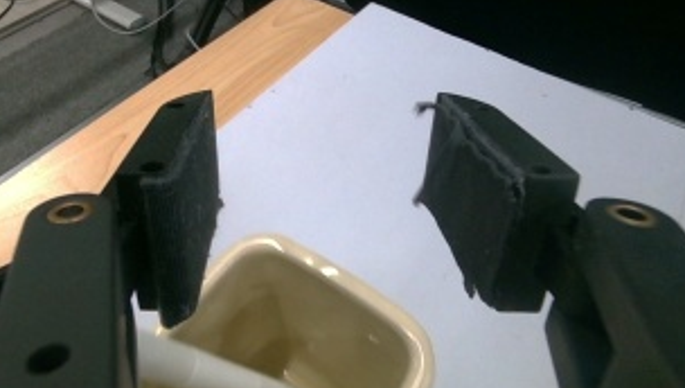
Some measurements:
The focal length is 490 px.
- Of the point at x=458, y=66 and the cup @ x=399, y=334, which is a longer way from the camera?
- It's the point at x=458, y=66.
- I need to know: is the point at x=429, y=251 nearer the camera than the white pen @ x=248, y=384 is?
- No
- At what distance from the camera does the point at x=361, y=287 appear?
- The depth is 17.0 centimetres.
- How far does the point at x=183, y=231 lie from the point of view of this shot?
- Its depth is about 8.6 centimetres.
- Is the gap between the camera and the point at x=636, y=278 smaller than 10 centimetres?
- Yes
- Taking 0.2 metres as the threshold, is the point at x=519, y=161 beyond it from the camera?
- No
